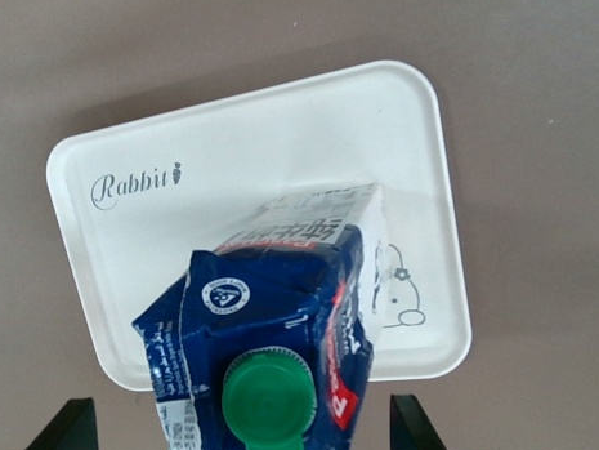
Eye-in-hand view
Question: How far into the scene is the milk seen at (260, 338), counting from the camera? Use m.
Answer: I'd estimate 0.167 m.

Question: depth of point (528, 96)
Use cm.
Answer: Its depth is about 30.9 cm.

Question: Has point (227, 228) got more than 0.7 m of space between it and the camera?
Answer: No.

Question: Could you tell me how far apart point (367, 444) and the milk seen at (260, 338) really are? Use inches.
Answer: Estimated: 10.6 in.

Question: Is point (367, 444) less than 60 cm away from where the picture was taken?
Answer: Yes.

